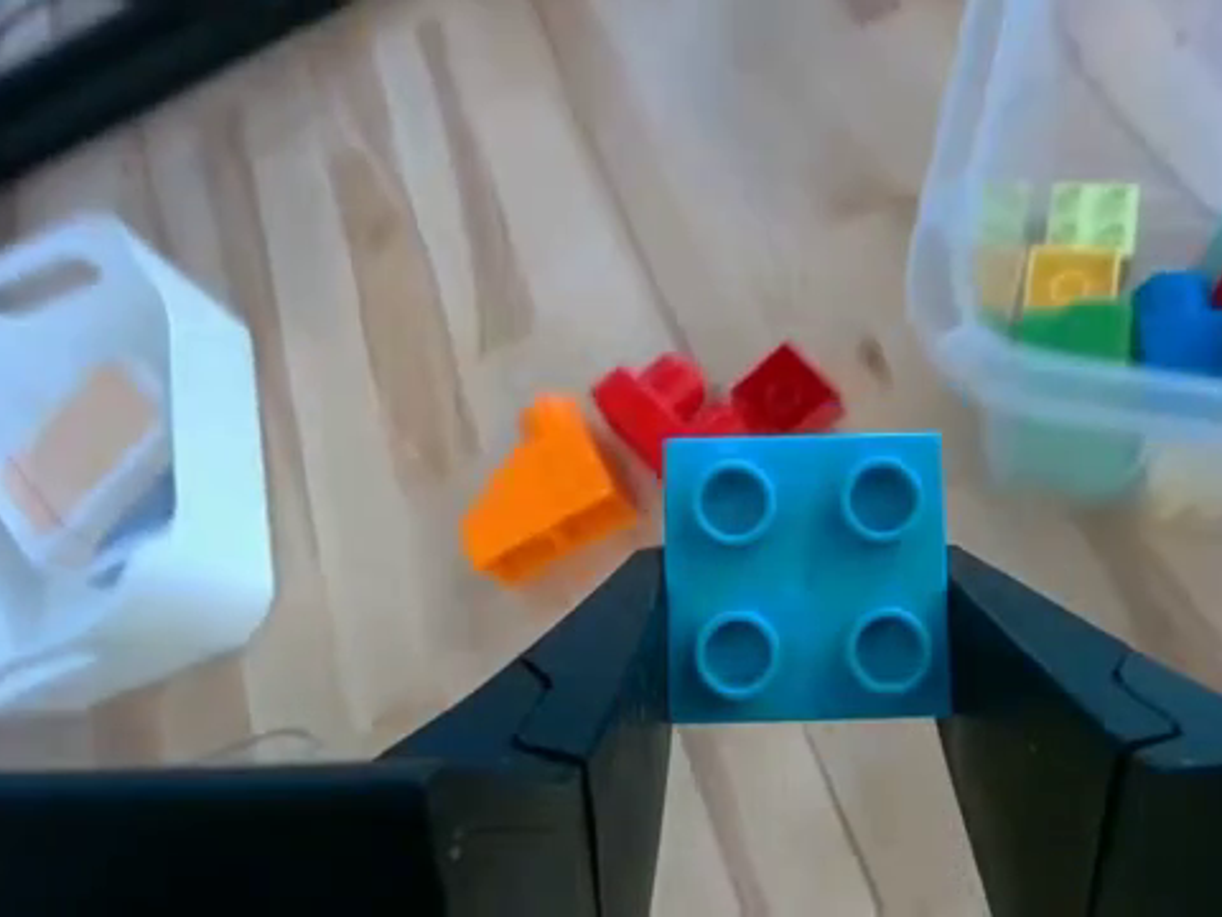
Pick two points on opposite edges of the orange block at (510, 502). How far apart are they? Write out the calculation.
Actual size: about 6.3 cm
Endpoints: (461, 530), (601, 452)
Size in pixels = sqrt((601 - 461)^2 + (530 - 452)^2) = 160 px
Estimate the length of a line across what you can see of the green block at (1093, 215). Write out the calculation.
Actual size: about 3.1 cm
Endpoints: (1051, 210), (1137, 221)
Size in pixels = sqrt((1137 - 1051)^2 + (221 - 210)^2) = 87 px
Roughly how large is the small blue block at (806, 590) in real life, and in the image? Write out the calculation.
Actual size: about 3.0 cm
Endpoints: (802, 435), (810, 718)
Size in pixels = sqrt((810 - 802)^2 + (718 - 435)^2) = 283 px
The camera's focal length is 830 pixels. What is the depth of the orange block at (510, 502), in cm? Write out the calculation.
Distance from the camera = focal length * actual size / size in pixels = 830 * 6.3 / 160 = 32.7 cm
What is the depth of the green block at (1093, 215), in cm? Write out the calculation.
Distance from the camera = focal length * actual size / size in pixels = 830 * 3.1 / 87 = 29.6 cm
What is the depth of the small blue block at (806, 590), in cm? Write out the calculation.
Distance from the camera = focal length * actual size / size in pixels = 830 * 3.0 / 283 = 8.8 cm
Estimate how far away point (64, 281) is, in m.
0.396
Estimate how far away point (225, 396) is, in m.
0.384
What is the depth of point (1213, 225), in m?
0.324
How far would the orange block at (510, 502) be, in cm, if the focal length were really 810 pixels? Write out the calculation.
Distance from the camera = focal length * actual size / size in pixels = 810 * 6.3 / 160 = 31.9 cm
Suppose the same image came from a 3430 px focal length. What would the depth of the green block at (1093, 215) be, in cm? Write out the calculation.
Distance from the camera = focal length * actual size / size in pixels = 3430 * 3.1 / 87 = 122.2 cm
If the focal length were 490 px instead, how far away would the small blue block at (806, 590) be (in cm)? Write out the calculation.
Distance from the camera = focal length * actual size / size in pixels = 490 * 3.0 / 283 = 5.2 cm
